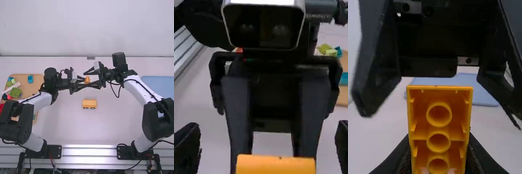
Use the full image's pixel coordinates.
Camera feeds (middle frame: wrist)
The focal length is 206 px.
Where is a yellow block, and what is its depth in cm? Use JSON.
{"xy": [275, 169], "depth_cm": 8.0}
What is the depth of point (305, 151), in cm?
11.3
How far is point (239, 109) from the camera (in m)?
0.125
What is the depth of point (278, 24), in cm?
11.2
